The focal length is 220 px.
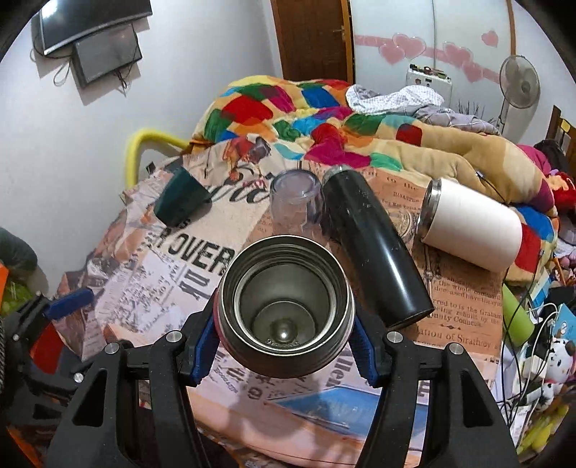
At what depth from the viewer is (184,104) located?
1302mm

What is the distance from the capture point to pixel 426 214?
0.21 meters

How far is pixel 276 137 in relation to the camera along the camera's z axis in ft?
2.10

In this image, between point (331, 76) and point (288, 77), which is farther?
point (288, 77)

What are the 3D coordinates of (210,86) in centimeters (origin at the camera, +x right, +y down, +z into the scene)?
(-57.9, -125.4, 145.9)

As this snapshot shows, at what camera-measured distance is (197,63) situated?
1.24m

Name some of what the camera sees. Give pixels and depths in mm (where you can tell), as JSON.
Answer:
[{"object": "red steel-lined cup", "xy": [284, 306]}, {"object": "white cup", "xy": [472, 225], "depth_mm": 173}, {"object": "black flask", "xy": [371, 241], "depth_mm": 200}]

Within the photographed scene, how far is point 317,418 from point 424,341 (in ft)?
0.44

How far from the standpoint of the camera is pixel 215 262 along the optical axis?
291 millimetres

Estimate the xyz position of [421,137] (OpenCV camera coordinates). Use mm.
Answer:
(416, -299, 517)

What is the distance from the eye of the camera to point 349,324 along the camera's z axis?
8.6cm

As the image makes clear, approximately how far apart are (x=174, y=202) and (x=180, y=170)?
0.05 m

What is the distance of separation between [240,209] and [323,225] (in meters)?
0.14

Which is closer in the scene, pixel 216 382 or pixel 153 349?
pixel 153 349

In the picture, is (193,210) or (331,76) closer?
(193,210)

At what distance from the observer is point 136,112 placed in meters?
0.98

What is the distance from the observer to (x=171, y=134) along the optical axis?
1290 mm

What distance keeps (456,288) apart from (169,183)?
43.7cm
